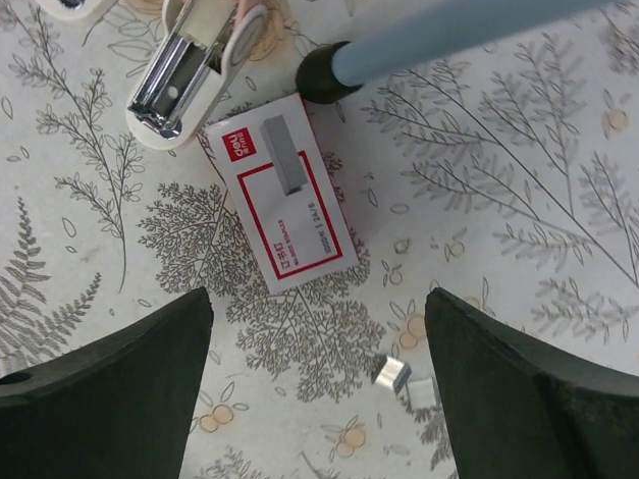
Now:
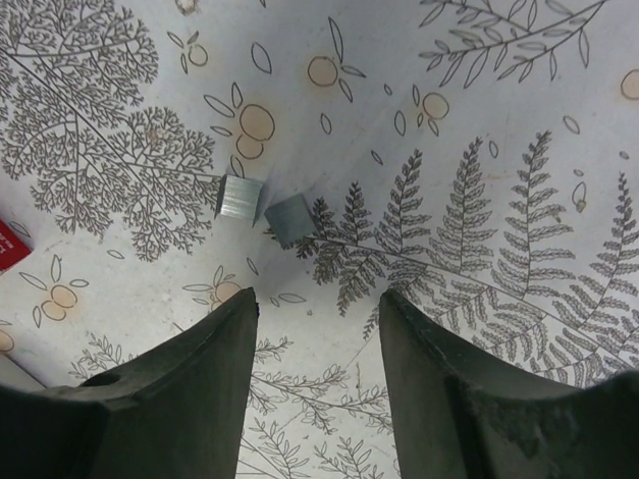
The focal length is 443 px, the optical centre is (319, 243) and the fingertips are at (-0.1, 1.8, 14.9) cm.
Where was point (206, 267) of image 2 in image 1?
[346, 414]
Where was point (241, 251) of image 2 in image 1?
[376, 409]
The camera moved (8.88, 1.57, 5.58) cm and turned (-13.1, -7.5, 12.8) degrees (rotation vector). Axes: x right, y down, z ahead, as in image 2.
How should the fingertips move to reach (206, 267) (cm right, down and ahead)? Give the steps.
In image 1: (346, 414)
Lens distortion: small
Without the rotation = (346, 414) rotated by (13.1, 7.5, -12.8) degrees = (427, 292)
Shift in x = 427 - 206 = 221 px
Pixels from centre = 427 - 319 = 108 px
Depth = (focal length × move right - pixels from centre × move ahead) / shift = (443 × 8.88 - 108 × 5.58) / 221 = (3933.84 - 602.64) / 221 = 3331.2 / 221 = 15.1 cm
Right of the camera = (x - centre x) × depth / focal length = (206 - 319) × 15.1 / 443 = -3.9 cm
Down from the camera = (y - centre y) × depth / focal length = (267 - 243) × 15.1 / 443 = 0.8 cm
Offset = (right, down, depth) - fingertips = (-3.9, 0.8, 15.1) - (-0.1, 1.8, 14.9) = (-3.8, -1.0, 0.2) cm
Between the fingers? maybe
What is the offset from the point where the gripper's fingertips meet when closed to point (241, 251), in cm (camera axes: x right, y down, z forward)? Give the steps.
In image 1: (376, 409)
Lens distortion: small
Without the rotation = (376, 409) rotated by (13.1, 7.5, -12.8) degrees = (455, 282)
Shift in x = 455 - 241 = 214 px
Pixels from centre = 455 - 319 = 136 px
Depth = (focal length × move right - pixels from centre × move ahead) / shift = (443 × 8.88 - 136 × 5.58) / 214 = (3933.84 - 758.88) / 214 = 3174.96 / 214 = 14.8 cm
Right of the camera = (x - centre x) × depth / focal length = (241 - 319) × 14.8 / 443 = -2.6 cm
Down from the camera = (y - centre y) × depth / focal length = (251 - 243) × 14.8 / 443 = 0.3 cm
Offset = (right, down, depth) - fingertips = (-2.6, 0.3, 14.8) - (-0.1, 1.8, 14.9) = (-2.5, -1.5, -0.1) cm
Between the fingers? maybe
